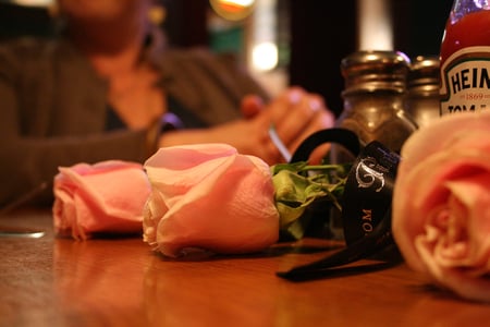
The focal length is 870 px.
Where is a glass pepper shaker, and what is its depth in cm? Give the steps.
Position in the image: (424, 89)
Edge pixels: (420, 126), (425, 56)
Size in the image = sqrt((425 - 420)**2 + (126 - 56)**2) = 70 px
Real size ~ 4.4 cm
Depth = focal length * real size / size in the image = 870 * 4.4 / 70 = 54.7 cm
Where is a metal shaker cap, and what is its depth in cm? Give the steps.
Position in the image: (375, 71)
Edge pixels: (342, 73), (408, 68)
Size in the image = sqrt((408 - 342)**2 + (73 - 68)**2) = 66 px
Real size ~ 3.7 cm
Depth = focal length * real size / size in the image = 870 * 3.7 / 66 = 48.8 cm
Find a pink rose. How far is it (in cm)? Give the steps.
Position in the image: (209, 201)
Edge pixels: (151, 193), (276, 209)
Size in the image = sqrt((276 - 151)**2 + (209 - 193)**2) = 126 px
Real size ~ 5.9 cm
Depth = focal length * real size / size in the image = 870 * 5.9 / 126 = 40.7 cm
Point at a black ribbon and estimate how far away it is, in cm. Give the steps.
Position in the image: (356, 205)
Edge pixels: (351, 273), (357, 137)
Size in the image = sqrt((357 - 351)**2 + (273 - 137)**2) = 136 px
Real size ~ 6.3 cm
Depth = focal length * real size / size in the image = 870 * 6.3 / 136 = 40.3 cm
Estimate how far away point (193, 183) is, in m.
0.41
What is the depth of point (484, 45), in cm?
41.5
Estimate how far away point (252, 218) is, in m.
0.41
